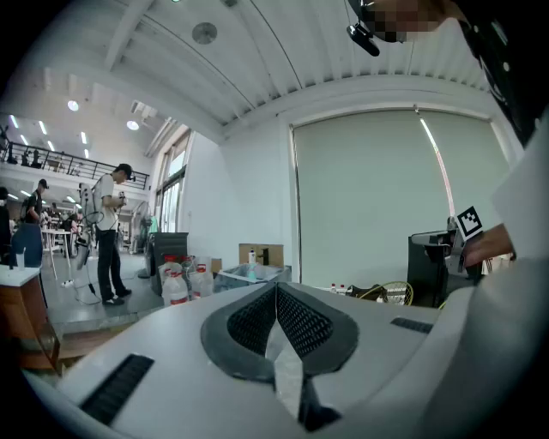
### the depth at the bottle at (251, 270)?
4.2 feet

### Any idea how far the point at (351, 123) is from the bottle at (251, 270)?
6.8 feet

### Can you estimate how far the point at (311, 231) is from the point at (180, 219)?
8.5 feet

### How much larger is the depth of the point at (180, 219) than that of the point at (273, 200)?
3.1 feet

### what is distance between the point at (260, 185) and the point at (185, 117)
4.7 feet

### The point at (260, 185) is how far from the camera?
5.0 feet

